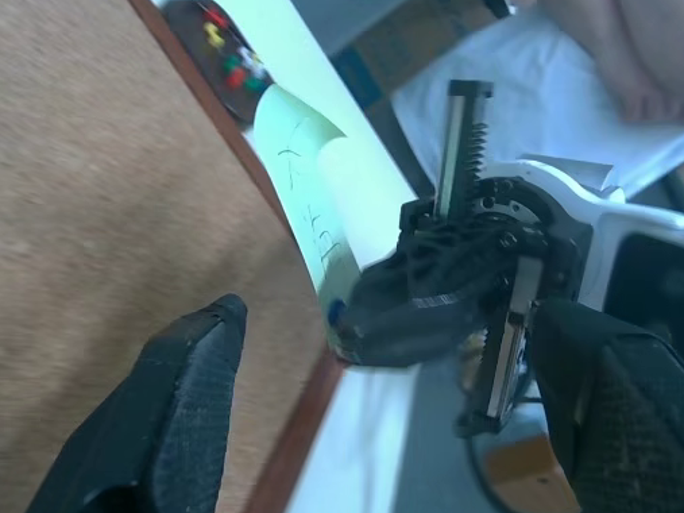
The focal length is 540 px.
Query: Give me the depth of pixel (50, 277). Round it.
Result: 0.17 m
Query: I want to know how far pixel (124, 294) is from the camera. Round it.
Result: 0.20 m
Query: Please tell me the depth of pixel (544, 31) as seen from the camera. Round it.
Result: 0.81 m
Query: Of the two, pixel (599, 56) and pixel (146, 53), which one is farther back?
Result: pixel (599, 56)
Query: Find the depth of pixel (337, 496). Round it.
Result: 0.24 m
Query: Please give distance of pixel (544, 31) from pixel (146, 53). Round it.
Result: 0.70 m
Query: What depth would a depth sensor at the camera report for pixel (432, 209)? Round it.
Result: 0.19 m
